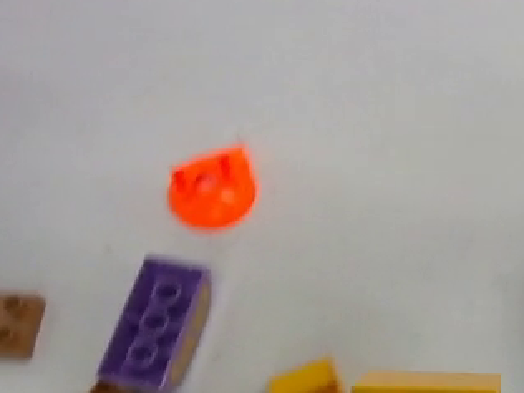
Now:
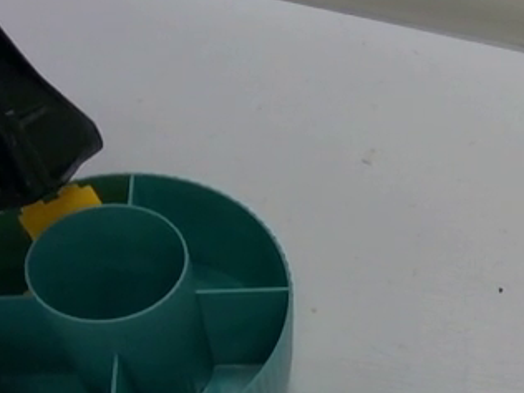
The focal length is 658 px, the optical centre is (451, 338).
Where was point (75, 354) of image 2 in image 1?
out of view
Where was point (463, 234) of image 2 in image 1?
out of view
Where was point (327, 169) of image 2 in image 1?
out of view
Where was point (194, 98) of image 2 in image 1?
out of view
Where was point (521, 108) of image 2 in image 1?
out of view
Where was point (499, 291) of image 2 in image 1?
out of view
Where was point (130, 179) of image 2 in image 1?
out of view
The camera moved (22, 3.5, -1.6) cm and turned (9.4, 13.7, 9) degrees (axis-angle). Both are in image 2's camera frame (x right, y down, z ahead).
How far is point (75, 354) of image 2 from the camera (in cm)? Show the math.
In image 1: out of view, so can't triangulate
Depth by eye ≈ 27.6 cm
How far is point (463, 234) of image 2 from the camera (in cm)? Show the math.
In image 1: out of view, so can't triangulate
Depth by eye ≈ 47.6 cm
